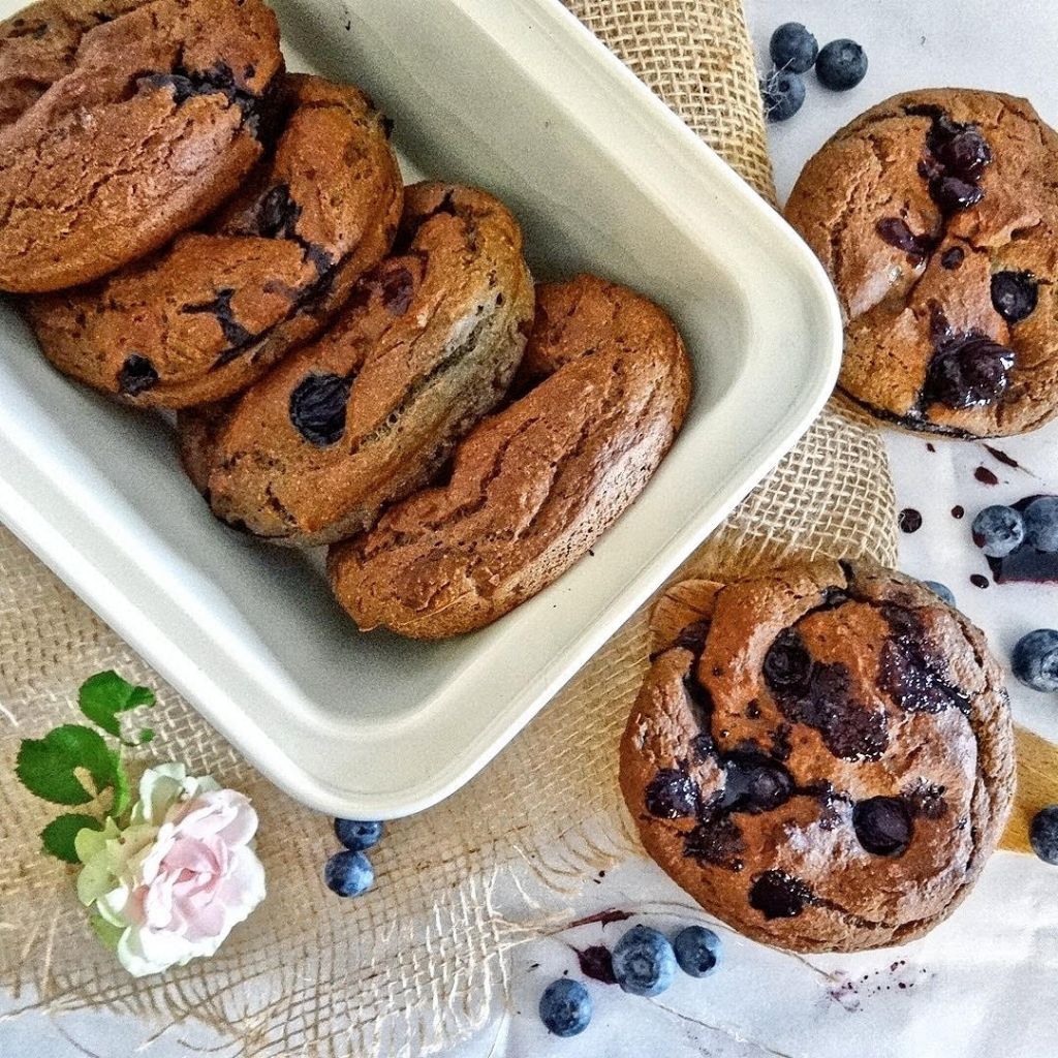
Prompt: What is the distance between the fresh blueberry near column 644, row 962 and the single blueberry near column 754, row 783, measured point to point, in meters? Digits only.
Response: 0.066

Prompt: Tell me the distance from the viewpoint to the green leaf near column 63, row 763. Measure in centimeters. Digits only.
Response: 34.7

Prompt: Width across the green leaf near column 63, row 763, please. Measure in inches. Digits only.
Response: 0.6

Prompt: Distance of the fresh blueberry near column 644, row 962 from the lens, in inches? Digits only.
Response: 14.9

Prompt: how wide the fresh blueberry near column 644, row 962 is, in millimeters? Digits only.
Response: 14

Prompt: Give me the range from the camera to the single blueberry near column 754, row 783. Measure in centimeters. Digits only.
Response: 33.7

